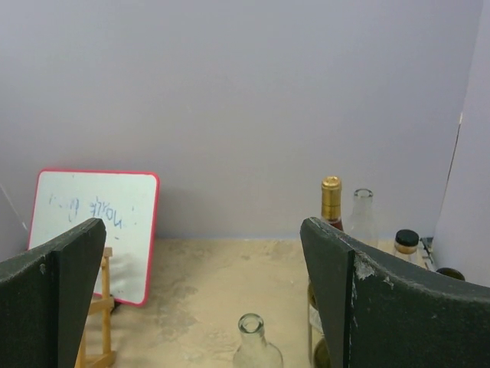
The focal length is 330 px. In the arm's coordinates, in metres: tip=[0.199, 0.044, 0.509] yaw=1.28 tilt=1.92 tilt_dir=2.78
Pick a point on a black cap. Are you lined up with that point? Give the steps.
Black cap: at (406, 235)
Where the gripper would land if lowered vertically: below the picture
Gap right in the picture ≈ 0.238 m
Gap up in the picture ≈ 0.240 m
Picture right, in the arm's axes = (cos(yaw), sin(yaw)) = (cos(1.28), sin(1.28)) = (0.287, 0.958)
Picture up, in the arm's axes = (-sin(yaw), cos(yaw)) = (-0.958, 0.287)
Move = gap right * picture right + gap up * picture up = 0.238 * (0.287, 0.958) + 0.240 * (-0.958, 0.287) = (-0.162, 0.297) m
New position = tip + move = (0.199, 0.044) + (-0.162, 0.297) = (0.037, 0.341) m
Distance to move = sqrt((-0.162)^2 + 0.297^2) = 0.338 m
Lined up (within 0.02 m)? 0.338 >= 0.02, so no
